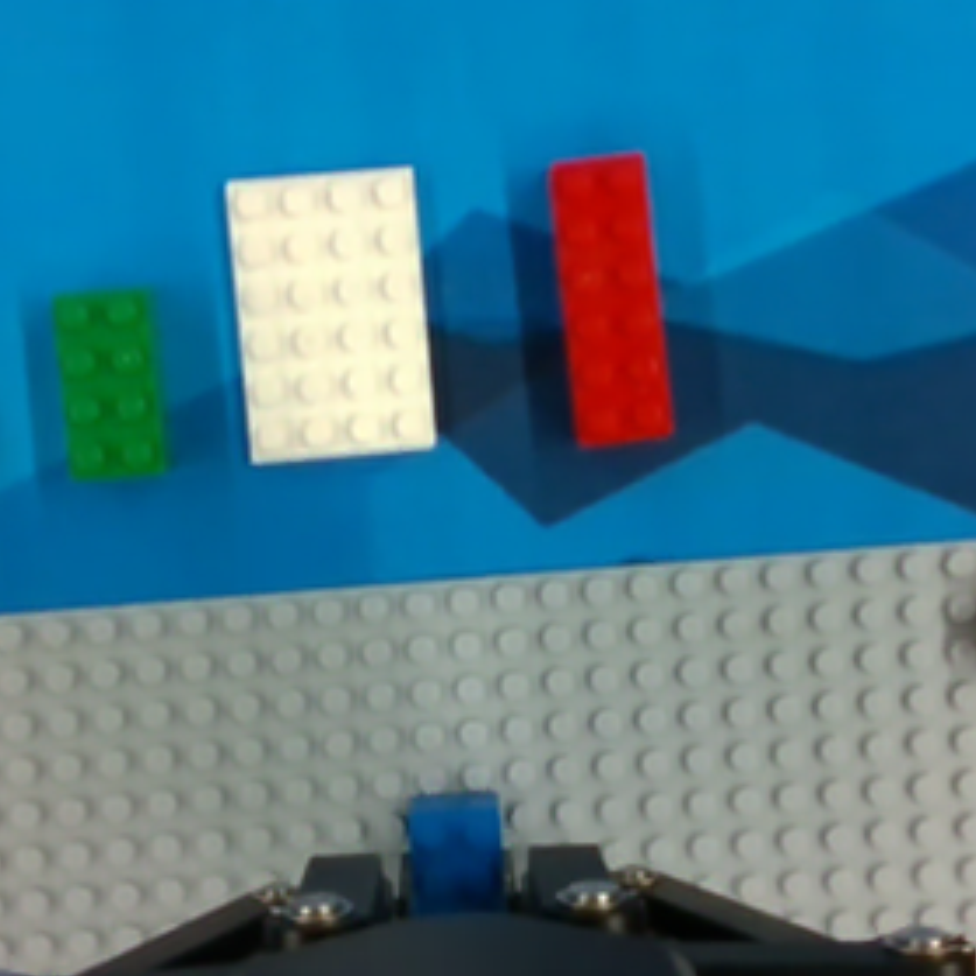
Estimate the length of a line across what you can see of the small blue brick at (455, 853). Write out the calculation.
Real span: about 1.6 cm
Edges: (408, 855), (503, 851)
Apparent span = sqrt((503 - 408)^2 + (855 - 851)^2) = 95 px
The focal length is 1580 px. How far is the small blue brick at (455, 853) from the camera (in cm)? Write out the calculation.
Depth = focal length * real span / apparent span = 1580 * 1.6 / 95 = 26.6 cm
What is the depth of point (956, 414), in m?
0.28
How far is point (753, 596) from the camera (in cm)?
28.0
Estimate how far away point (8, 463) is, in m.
0.28
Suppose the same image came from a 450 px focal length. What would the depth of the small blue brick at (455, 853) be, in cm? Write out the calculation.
Depth = focal length * real span / apparent span = 450 * 1.6 / 95 = 7.6 cm
